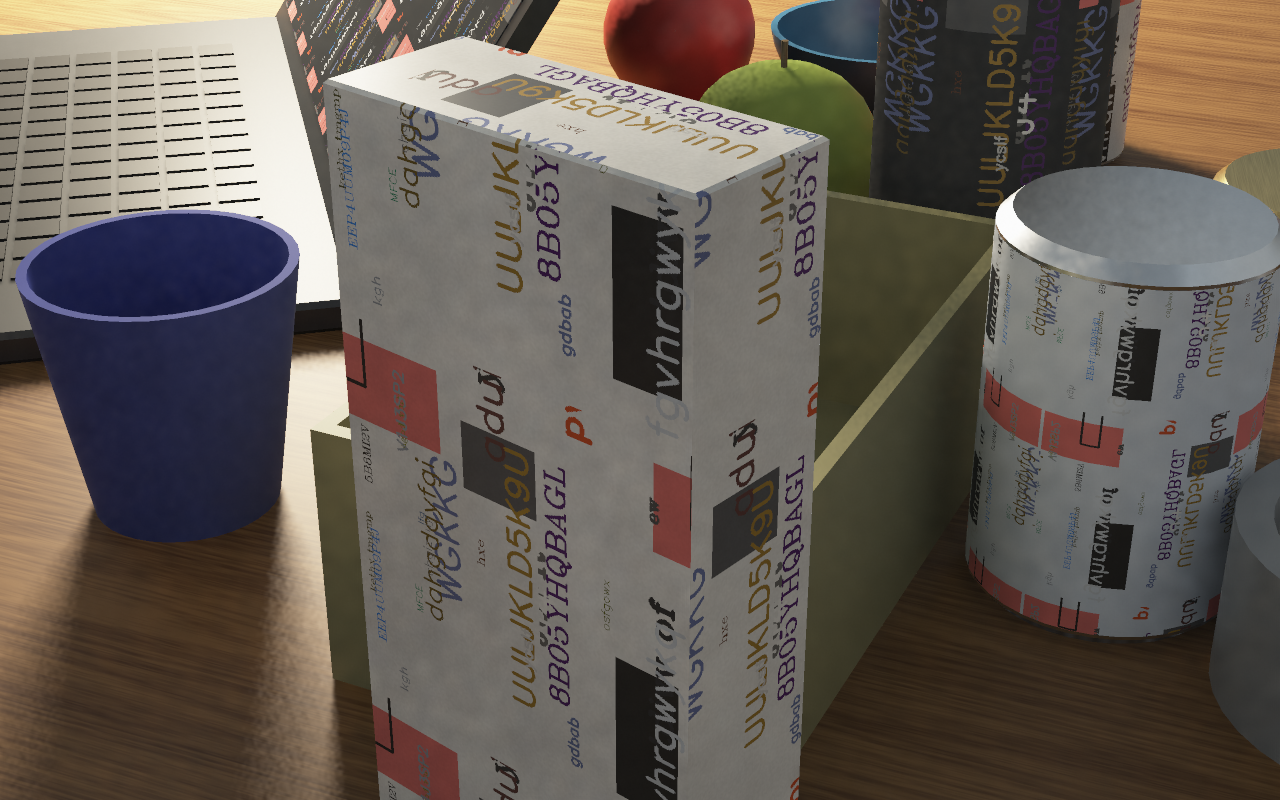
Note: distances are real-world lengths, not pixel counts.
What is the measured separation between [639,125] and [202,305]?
27.5cm

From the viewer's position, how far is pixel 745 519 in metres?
0.365

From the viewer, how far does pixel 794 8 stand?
904 millimetres

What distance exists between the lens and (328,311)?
68.0cm

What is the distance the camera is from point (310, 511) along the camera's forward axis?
57.7cm

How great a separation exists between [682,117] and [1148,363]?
0.171 meters

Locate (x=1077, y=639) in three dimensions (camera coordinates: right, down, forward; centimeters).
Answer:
(11.7, 6.4, 51.8)

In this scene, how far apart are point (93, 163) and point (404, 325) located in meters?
0.458

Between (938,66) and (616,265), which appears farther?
(938,66)

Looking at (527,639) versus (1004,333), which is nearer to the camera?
(527,639)

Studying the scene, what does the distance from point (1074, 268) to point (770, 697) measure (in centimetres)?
14.4

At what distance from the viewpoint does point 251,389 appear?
54.5 centimetres

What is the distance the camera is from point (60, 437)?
2.026 feet

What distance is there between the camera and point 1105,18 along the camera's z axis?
0.604 m

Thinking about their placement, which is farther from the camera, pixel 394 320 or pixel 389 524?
pixel 389 524

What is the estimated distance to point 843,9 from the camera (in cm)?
91.8

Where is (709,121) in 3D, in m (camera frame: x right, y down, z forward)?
(0.013, -0.051, 0.353)
